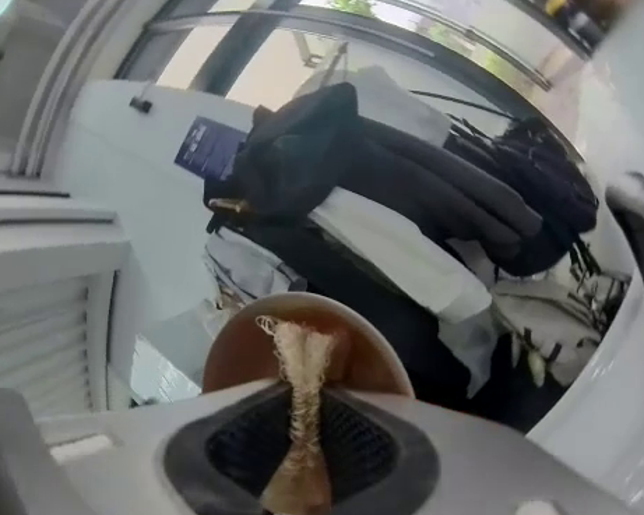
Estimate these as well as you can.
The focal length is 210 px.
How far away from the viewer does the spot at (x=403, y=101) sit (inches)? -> about 21.5 in
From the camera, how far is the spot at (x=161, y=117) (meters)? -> about 0.997 m
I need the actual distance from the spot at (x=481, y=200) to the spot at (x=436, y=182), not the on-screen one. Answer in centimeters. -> about 11.4 cm
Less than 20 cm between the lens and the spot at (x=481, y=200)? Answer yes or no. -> no
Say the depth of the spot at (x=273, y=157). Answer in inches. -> about 16.2 in
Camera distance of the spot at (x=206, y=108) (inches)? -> about 36.9 in
